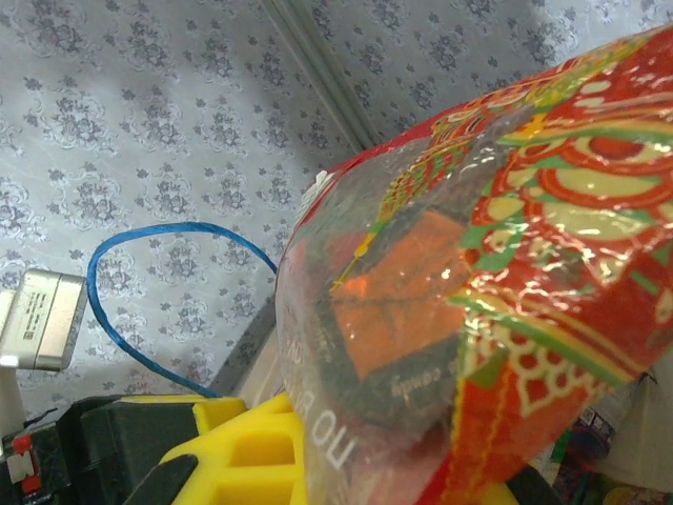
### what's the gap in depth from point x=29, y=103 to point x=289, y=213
0.269 m

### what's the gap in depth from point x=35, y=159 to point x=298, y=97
0.217 m

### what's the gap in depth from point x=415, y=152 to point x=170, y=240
0.438 m

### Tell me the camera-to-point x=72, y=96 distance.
0.415 m

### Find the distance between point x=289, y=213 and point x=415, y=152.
0.582 m

